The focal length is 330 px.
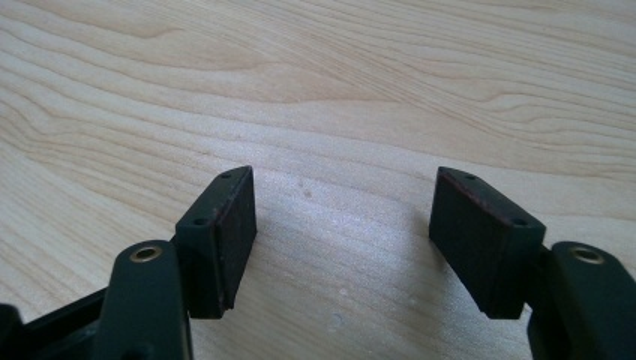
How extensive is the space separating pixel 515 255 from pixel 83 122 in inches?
6.12

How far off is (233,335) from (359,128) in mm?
87

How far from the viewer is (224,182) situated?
0.084m

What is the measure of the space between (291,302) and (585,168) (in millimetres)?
122

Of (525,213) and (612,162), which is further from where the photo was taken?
(612,162)

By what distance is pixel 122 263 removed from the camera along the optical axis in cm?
6.0

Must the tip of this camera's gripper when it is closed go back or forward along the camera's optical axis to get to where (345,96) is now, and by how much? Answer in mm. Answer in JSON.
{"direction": "forward", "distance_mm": 27}

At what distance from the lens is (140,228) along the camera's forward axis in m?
0.111

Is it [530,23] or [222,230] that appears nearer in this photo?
[222,230]

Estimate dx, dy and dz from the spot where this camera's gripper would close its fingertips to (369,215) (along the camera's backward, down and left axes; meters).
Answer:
(-0.002, 0.006, -0.010)

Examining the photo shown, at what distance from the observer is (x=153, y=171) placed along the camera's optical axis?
0.121 meters

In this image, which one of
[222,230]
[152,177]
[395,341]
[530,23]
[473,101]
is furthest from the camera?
[530,23]

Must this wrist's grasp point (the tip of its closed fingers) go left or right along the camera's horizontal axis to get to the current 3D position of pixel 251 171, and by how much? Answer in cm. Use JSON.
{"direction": "left", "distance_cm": 2.8}

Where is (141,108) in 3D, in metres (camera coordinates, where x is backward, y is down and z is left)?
(-0.135, -0.029, 0.073)

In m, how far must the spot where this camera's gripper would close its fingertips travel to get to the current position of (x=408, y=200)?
0.025

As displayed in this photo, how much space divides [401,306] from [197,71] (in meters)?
0.127

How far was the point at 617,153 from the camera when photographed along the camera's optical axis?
128mm

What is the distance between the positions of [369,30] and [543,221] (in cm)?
11.3

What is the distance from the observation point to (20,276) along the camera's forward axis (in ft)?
0.339

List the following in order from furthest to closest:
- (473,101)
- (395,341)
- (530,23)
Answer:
(530,23) → (473,101) → (395,341)

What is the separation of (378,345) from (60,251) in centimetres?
10.7

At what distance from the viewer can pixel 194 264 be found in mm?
65

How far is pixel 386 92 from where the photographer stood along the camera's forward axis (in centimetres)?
14.1

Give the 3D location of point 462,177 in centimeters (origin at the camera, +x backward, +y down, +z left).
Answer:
(-8.8, -0.1, -3.9)

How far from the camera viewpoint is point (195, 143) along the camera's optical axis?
0.127 metres

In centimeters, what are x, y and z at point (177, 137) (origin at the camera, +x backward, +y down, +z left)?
(-12.8, -1.7, 5.5)

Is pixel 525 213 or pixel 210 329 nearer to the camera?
pixel 525 213
